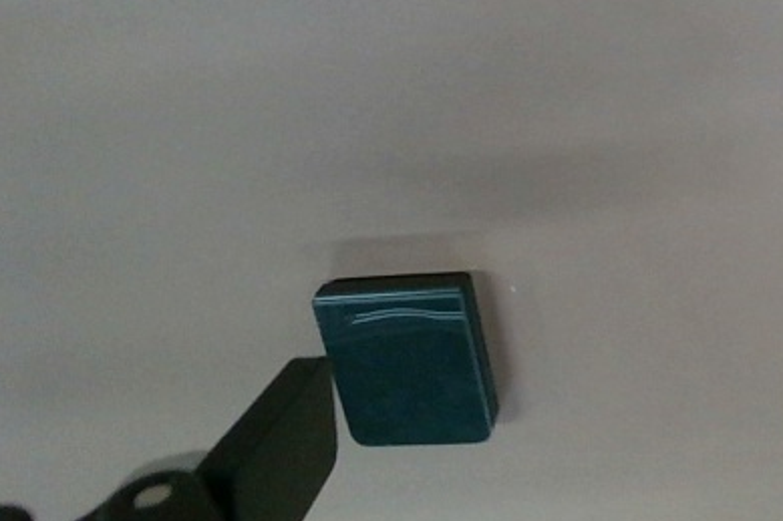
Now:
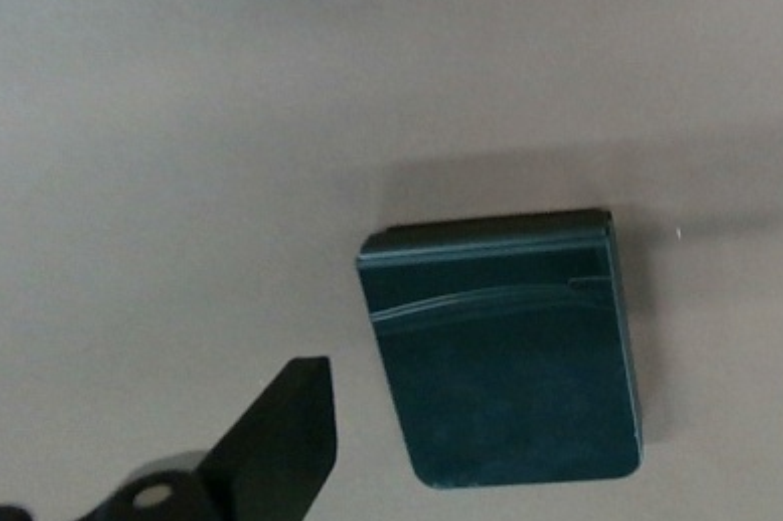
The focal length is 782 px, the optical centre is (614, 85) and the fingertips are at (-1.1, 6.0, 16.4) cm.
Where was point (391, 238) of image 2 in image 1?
[339, 286]
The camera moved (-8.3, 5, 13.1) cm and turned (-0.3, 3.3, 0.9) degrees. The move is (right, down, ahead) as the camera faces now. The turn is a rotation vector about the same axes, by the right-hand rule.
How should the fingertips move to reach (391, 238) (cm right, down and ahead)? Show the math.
In image 1: (339, 286)
Lens distortion: small
Without the rotation = (339, 286) rotated by (0.3, -3.3, -0.9) degrees = (291, 291)
Shift in x = 291 − 391 = -100 px
Pixels from centre = 291 − 614 = -323 px
Depth = (focal length × move right − pixels from centre × move ahead) ÷ shift = (782 × (-8.3) − (-323) × 13.1) ÷ (-100) = (-6490.6 − (-4231.3)) ÷ (-100) = -2259.3 ÷ (-100) = 22.6 cm
Right of the camera = (x − centre x) × depth ÷ focal length = (391 − 614) × 22.6 ÷ 782 = -6.4 cm
Down from the camera = (y − centre y) × depth ÷ focal length = (238 − 85) × 22.6 ÷ 782 = 4.4 cm
Offset = (right, down, depth) − fingertips = (-6.4, 4.4, 22.6) − (-1.1, 6.0, 16.4) = (-5.3, -1.6, 6.2) cm
Between the fingers? no
